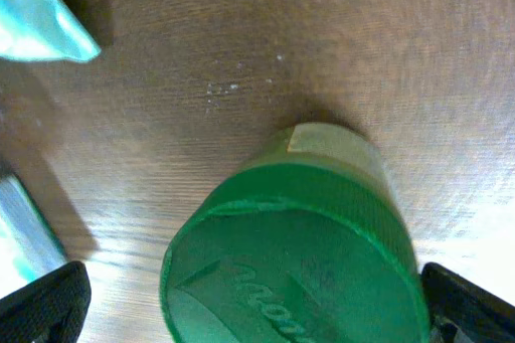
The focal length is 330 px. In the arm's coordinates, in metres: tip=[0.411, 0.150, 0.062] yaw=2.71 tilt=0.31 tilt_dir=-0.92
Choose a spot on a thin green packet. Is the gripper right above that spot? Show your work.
Thin green packet: pixel (5, 19)
Spot straight below the gripper: (248, 280)
Offset right in the picture ≈ -0.117 m
Offset up in the picture ≈ 0.078 m
Picture right, in the arm's axes = (cos(yaw), sin(yaw)) = (cos(2.71), sin(2.71)) = (-0.908, 0.418)
Picture up, in the arm's axes = (-sin(yaw), cos(yaw)) = (-0.418, -0.908)
Move = offset right × picture right + offset up × picture up = -0.117 × (-0.908, 0.418) + 0.078 × (-0.418, -0.908) = (0.074, -0.120) m
Target = tip + move = (0.411, 0.150) + (0.074, -0.120) = (0.485, 0.030) m
Length of the move = √(0.074² + (-0.120)²) = 0.141 m
Lined up (within 0.02 m)? 0.141 ≥ 0.02, so no
